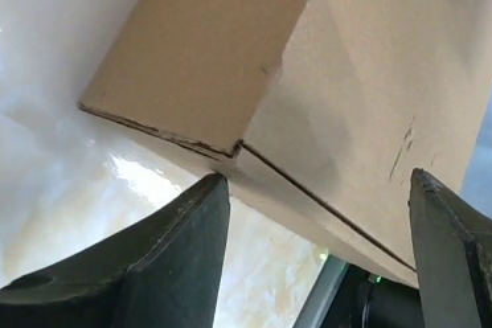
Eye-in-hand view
### How far is the box seen at column 311, row 44 beyond where the jaws currently end, along the gripper axis?
2 cm

### Gripper aimed at the box seen at column 311, row 44, within 1.9 cm?
A) No
B) Yes
A)

